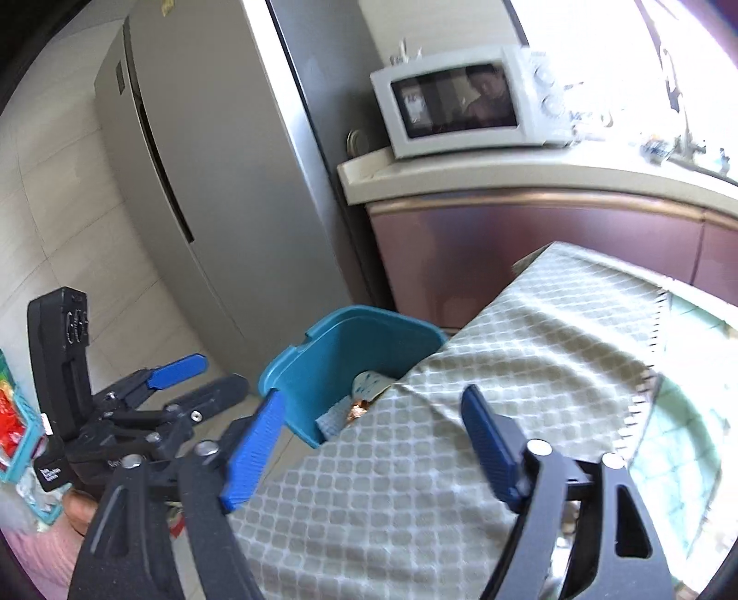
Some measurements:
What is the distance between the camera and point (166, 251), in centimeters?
83.3 cm.

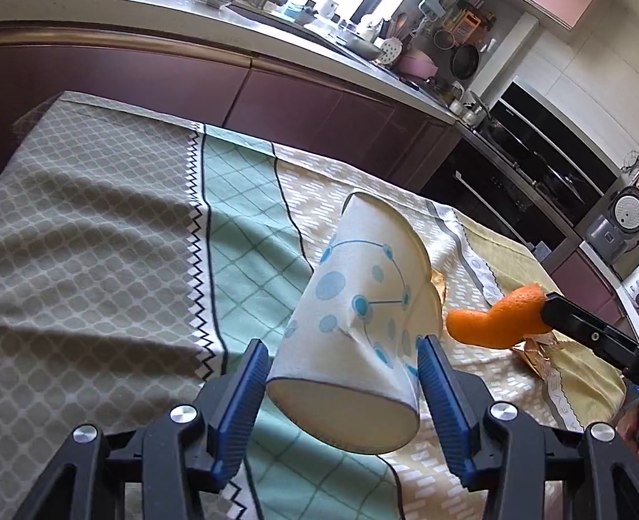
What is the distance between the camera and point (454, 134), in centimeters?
165.5 cm.

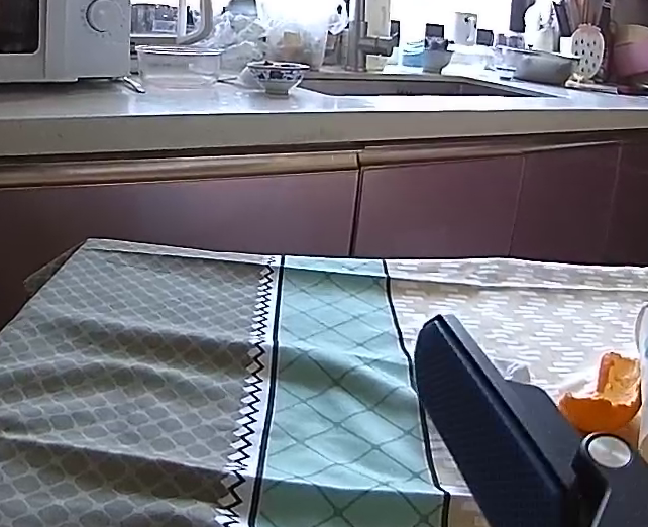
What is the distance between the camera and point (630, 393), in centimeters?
32.3 cm.

